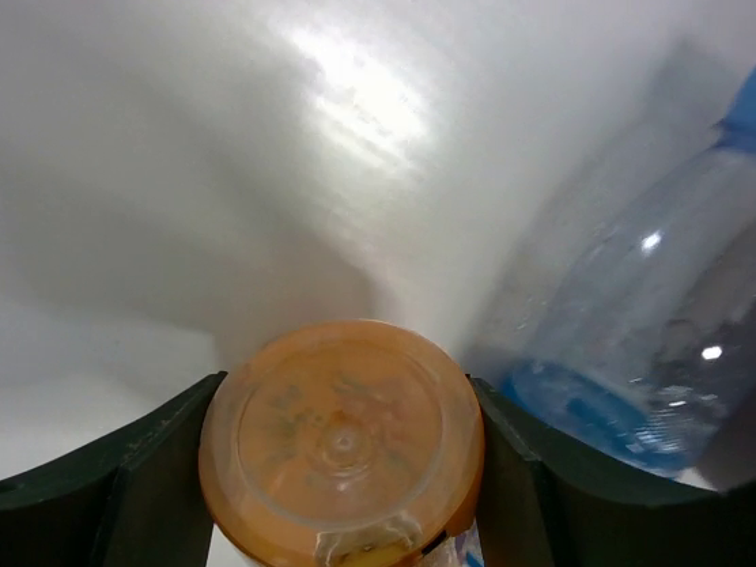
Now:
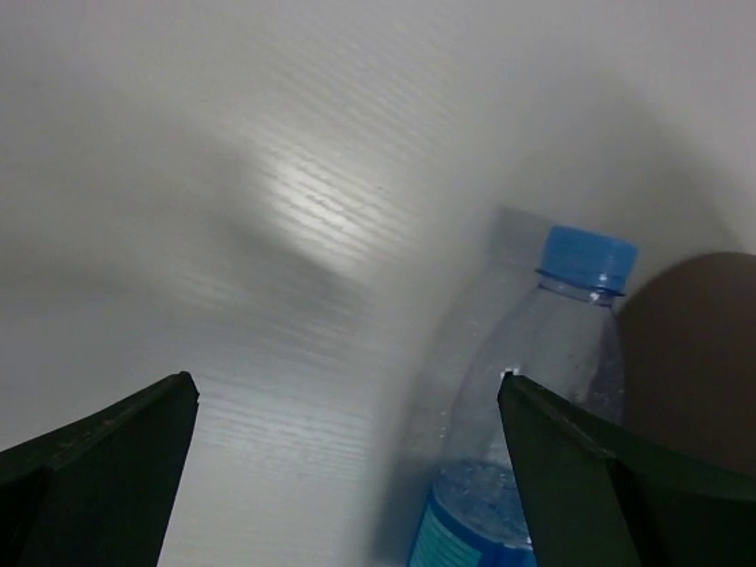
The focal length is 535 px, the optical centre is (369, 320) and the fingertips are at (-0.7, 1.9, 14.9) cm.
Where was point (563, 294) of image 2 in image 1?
[753, 156]
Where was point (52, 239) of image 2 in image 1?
out of view
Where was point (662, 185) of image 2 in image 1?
out of view
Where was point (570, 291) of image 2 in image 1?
out of view
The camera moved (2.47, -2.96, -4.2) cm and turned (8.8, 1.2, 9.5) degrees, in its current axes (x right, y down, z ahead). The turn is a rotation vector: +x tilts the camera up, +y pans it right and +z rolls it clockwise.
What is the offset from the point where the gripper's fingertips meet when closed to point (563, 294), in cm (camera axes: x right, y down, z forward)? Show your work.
Same point in image 1: (753, 156)
Lens distortion: small
Corrected for the turn = (753, 156) rotated by (-8.8, -1.2, -9.5) degrees = (697, 188)
Shift in x = 697 - 563 = 134 px
Pixels from centre = 697 - 369 = 328 px
Depth = (focal length * move right - pixels from centre * move ahead) / shift = (535 * 2.47 - 328 * (-4.2)) / 134 = (1321.45 - (-1377.6)) / 134 = 2699.05 / 134 = 20.1 cm
Right of the camera = (x - centre x) * depth / focal length = (563 - 369) * 20.1 / 535 = 7.3 cm
Down from the camera = (y - centre y) * depth / focal length = (294 - 320) * 20.1 / 535 = -1.0 cm
Offset = (right, down, depth) - fingertips = (7.3, -1.0, 20.1) - (-0.7, 1.9, 14.9) = (8.0, -2.9, 5.2) cm
Between the fingers? no
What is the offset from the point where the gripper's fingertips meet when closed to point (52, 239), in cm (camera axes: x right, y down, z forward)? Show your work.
Same point in image 1: out of view, so can't triangulate
Depth by eye ~ 16.0 cm
Right of the camera = (x - centre x) * depth / focal length = (52 - 369) * 16.0 / 535 = -9.5 cm
Down from the camera = (y - centre y) * depth / focal length = (239 - 320) * 16.0 / 535 = -2.4 cm
Offset = (right, down, depth) - fingertips = (-9.5, -2.4, 16.0) - (-0.7, 1.9, 14.9) = (-8.8, -4.3, 1.1) cm
Between the fingers? no
